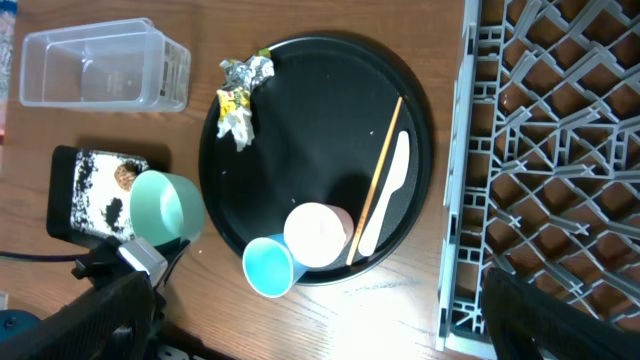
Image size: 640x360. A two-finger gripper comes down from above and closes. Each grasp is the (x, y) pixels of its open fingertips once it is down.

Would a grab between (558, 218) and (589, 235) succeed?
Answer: No

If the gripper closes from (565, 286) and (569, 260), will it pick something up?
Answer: No

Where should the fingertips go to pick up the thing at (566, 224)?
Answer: [[566, 241], [578, 211]]

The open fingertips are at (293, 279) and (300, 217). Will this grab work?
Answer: No

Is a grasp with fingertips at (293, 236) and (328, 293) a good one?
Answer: No

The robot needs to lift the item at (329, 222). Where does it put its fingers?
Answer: [[283, 224], [311, 281]]

